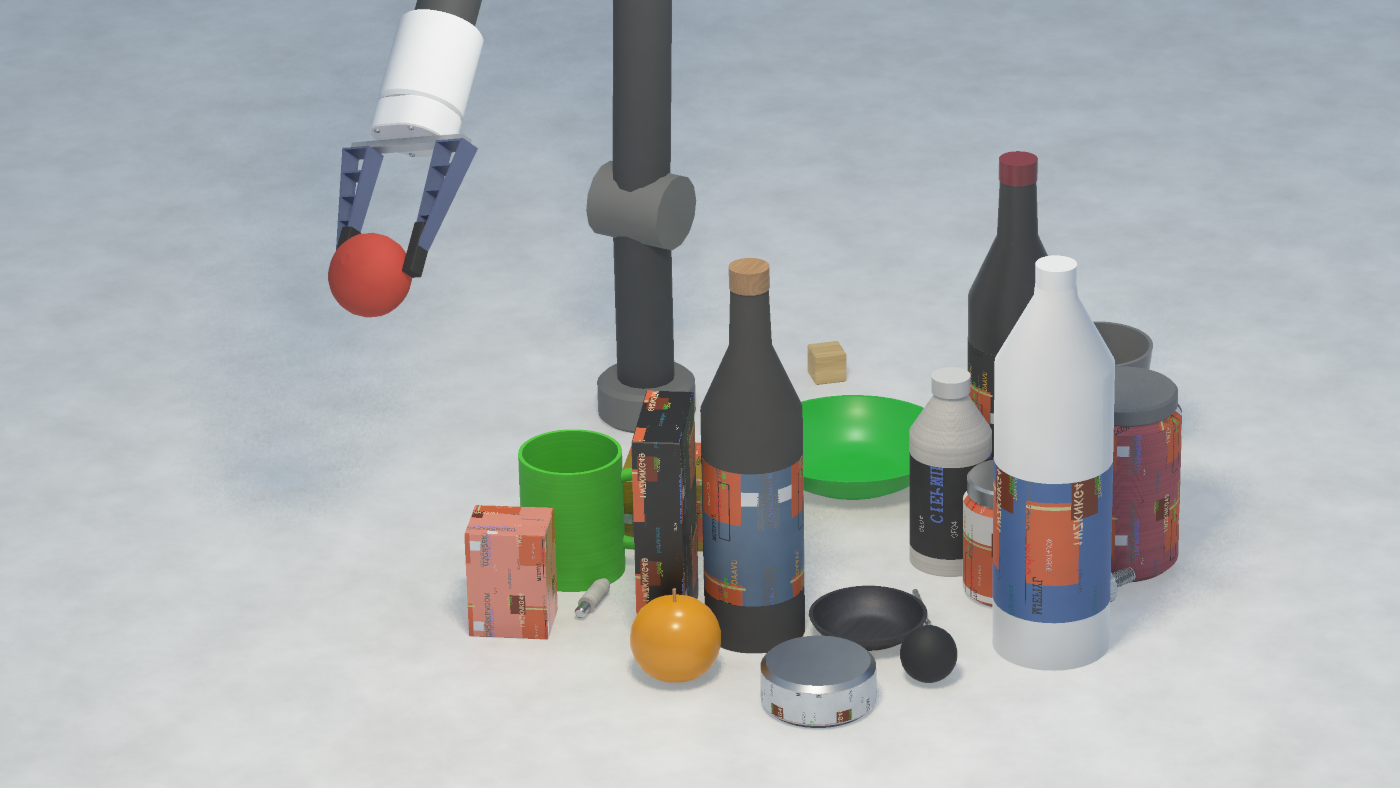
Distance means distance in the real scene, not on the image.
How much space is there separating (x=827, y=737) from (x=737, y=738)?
6.5 cm

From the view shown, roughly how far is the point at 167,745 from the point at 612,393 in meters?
0.606

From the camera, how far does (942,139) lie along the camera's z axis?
438.0 cm

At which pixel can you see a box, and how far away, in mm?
(511, 572), 3470 mm

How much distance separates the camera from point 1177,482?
354.2cm

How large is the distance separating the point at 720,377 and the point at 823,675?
0.763 feet

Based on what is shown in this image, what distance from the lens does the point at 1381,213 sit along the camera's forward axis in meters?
4.199

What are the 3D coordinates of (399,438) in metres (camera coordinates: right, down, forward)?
(-0.248, 0.037, 3.813)

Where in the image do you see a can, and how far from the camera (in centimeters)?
(818, 681), 335.1 centimeters

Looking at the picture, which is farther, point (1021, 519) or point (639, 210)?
point (639, 210)

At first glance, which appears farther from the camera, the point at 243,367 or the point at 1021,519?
the point at 243,367

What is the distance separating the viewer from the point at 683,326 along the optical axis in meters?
4.004

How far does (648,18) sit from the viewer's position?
3679 mm

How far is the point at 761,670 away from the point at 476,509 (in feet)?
0.889

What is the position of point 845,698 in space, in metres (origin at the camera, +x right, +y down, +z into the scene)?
(0.106, 0.221, 3.350)

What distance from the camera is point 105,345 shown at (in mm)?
3992

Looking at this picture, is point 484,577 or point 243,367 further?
point 243,367

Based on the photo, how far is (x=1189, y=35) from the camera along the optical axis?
15.145ft

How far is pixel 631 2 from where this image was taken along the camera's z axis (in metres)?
3.675
